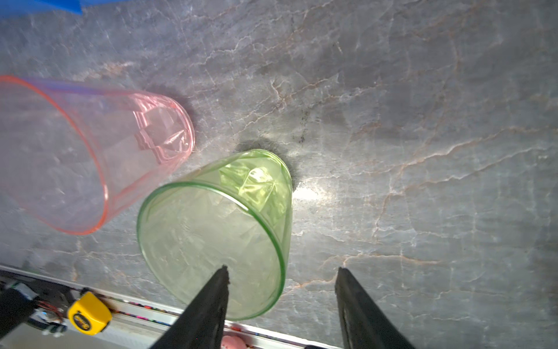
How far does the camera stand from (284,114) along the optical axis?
0.159 metres

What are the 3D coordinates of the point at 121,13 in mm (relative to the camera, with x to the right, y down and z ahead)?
(-132, -118, 160)

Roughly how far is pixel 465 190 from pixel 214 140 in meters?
0.208

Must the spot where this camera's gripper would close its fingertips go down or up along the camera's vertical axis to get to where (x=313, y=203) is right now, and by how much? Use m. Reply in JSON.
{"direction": "up", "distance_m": 0.020}

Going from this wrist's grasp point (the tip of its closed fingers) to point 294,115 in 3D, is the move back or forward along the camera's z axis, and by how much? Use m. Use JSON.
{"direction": "forward", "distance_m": 0.063}

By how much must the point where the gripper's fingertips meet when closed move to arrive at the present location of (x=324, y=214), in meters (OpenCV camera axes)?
(0.040, -0.010, 0.088)

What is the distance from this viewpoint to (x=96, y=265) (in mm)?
294

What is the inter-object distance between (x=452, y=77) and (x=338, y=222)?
0.426 feet

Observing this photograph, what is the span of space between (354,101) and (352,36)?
39 millimetres

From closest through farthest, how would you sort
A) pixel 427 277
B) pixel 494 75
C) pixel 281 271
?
pixel 281 271, pixel 494 75, pixel 427 277

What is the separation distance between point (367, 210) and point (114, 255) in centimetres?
33.8

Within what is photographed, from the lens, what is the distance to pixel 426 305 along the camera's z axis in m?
0.192

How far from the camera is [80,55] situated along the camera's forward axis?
7.12 inches

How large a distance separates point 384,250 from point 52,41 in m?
0.359

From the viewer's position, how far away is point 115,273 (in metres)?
0.290

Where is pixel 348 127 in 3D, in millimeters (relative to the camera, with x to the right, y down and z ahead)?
(51, -29, 152)

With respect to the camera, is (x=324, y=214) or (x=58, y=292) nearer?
(x=324, y=214)

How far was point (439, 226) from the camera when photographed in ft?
0.536

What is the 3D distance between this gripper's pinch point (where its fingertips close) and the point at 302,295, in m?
0.155

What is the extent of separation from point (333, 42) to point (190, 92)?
4.80 inches

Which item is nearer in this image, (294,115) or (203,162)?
(294,115)

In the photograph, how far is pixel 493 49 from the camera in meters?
0.120

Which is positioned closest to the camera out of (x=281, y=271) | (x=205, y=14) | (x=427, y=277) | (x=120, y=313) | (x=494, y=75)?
(x=281, y=271)

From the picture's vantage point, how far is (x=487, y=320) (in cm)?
18.4

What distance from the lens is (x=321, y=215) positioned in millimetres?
183

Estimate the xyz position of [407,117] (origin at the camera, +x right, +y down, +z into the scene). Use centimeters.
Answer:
(9.0, -3.4, 14.2)
